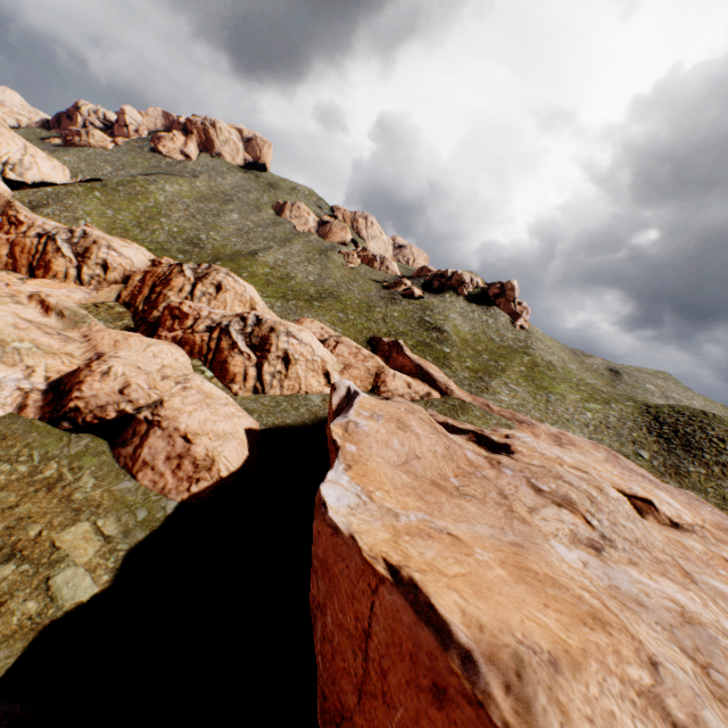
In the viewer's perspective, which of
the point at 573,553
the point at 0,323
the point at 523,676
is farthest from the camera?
the point at 0,323

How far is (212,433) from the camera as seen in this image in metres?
24.0

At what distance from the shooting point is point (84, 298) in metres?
42.0

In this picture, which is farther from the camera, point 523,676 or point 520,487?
point 520,487

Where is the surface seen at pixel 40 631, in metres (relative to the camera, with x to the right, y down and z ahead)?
(-12.31, 10.19, 13.85)

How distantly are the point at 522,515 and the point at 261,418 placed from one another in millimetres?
21142

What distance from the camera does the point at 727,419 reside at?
1859 inches

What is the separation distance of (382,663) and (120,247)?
5710 cm

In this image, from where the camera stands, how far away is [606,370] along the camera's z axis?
77938mm

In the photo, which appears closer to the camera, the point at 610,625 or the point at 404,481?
the point at 610,625

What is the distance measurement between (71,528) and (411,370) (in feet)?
112

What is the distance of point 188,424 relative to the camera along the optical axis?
23.8 metres

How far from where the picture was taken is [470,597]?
934 centimetres

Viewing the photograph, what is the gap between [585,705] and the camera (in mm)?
7363

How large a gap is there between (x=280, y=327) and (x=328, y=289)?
36.6 meters

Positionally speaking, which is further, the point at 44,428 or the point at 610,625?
the point at 44,428

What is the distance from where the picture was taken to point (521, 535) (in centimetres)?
1521

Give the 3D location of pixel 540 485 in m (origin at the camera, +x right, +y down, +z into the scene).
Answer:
(9.68, 6.63, 19.92)

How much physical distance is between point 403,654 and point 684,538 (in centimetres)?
2588

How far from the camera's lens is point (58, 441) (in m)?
22.5

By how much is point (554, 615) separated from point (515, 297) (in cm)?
7586

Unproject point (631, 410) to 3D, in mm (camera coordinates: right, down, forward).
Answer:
(36682, 6308, 49844)

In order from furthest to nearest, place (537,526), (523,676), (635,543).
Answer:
(635,543), (537,526), (523,676)
